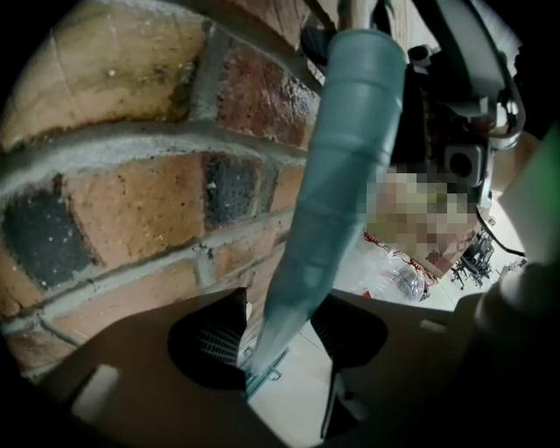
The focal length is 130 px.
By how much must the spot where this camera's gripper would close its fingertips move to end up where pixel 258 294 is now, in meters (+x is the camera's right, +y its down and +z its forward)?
(-0.044, 0.071, 0.102)

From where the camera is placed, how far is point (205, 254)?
0.082 meters

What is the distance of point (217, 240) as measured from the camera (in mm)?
85

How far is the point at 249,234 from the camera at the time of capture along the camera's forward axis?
111mm

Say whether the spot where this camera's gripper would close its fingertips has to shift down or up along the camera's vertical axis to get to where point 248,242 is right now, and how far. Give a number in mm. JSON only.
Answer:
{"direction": "up", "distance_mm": 36}

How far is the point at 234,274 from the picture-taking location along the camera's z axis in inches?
4.82

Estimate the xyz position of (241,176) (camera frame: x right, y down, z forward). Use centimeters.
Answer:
(-2.3, -2.8, 7.5)

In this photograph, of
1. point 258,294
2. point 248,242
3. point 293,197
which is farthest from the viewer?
point 258,294

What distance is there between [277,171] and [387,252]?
61.8 cm

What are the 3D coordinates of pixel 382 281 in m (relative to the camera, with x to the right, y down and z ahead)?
(0.550, 0.310, 0.566)

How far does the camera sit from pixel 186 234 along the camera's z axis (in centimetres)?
6.5

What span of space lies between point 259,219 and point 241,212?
0.077ft

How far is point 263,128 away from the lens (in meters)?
0.068

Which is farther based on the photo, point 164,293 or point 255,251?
point 255,251

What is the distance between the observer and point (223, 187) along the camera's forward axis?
7.0cm

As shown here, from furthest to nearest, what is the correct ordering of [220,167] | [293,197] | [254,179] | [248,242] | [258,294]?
[258,294], [293,197], [248,242], [254,179], [220,167]

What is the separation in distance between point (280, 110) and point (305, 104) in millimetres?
30

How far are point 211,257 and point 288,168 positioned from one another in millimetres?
93

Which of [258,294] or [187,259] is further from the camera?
[258,294]

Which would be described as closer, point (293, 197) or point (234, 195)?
point (234, 195)

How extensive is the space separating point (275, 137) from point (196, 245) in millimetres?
85

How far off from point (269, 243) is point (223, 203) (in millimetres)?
84

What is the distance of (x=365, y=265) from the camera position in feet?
1.644

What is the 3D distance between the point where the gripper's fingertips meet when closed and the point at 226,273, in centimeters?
5.7

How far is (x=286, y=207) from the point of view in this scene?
0.138 metres

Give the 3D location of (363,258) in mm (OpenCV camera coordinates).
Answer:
(355, 149, 494)

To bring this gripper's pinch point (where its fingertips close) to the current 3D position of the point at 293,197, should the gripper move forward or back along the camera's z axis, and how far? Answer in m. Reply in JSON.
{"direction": "forward", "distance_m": 0.028}
